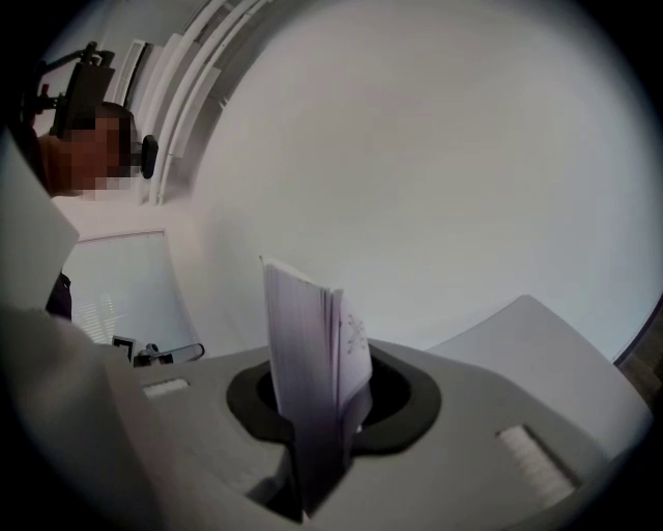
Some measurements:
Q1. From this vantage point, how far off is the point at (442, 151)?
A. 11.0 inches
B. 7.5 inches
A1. A

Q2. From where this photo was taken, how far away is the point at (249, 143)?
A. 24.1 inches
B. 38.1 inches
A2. A

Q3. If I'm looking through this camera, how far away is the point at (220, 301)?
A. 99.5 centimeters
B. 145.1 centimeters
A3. A

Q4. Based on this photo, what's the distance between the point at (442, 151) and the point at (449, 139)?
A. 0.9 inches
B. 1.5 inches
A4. B

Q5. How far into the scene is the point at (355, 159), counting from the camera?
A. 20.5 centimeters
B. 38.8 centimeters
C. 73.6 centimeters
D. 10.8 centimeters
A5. B

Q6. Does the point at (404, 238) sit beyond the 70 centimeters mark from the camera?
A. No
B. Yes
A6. A

